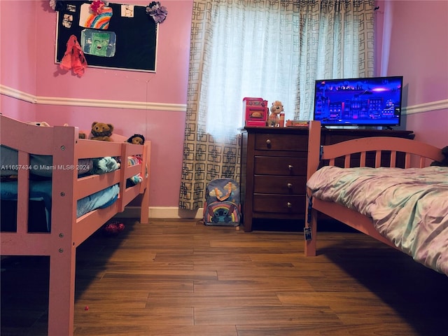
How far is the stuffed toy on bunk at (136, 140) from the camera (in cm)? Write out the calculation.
Opposite edges: (127, 139), (144, 141)
Physical size ≈ 13.9 cm
Size in pixels = √((144 - 127)² + (141 - 139)²) = 17 px
Focal length ≈ 320 px
Depth = focal length · physical size / size in pixels = 320 · 13.9 / 17 = 261.6 cm
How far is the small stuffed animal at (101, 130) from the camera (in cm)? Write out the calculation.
Opposite edges: (91, 130), (112, 133)
Physical size ≈ 16.2 cm
Size in pixels = √((112 - 91)² + (133 - 130)²) = 21 px
Depth = focal length · physical size / size in pixels = 320 · 16.2 / 21 = 246.9 cm
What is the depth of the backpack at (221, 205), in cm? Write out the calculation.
Opposite edges: (221, 178), (221, 225)
Physical size ≈ 37.7 cm
Size in pixels = 225 - 178 = 47 px
Depth = focal length · physical size / size in pixels = 320 · 37.7 / 47 = 256.7 cm
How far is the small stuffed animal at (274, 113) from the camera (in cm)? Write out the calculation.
Opposite edges: (279, 101), (270, 126)
Physical size ≈ 22.2 cm
Size in pixels = √((279 - 270)² + (126 - 101)²) = 27 px
Depth = focal length · physical size / size in pixels = 320 · 22.2 / 27 = 263.1 cm
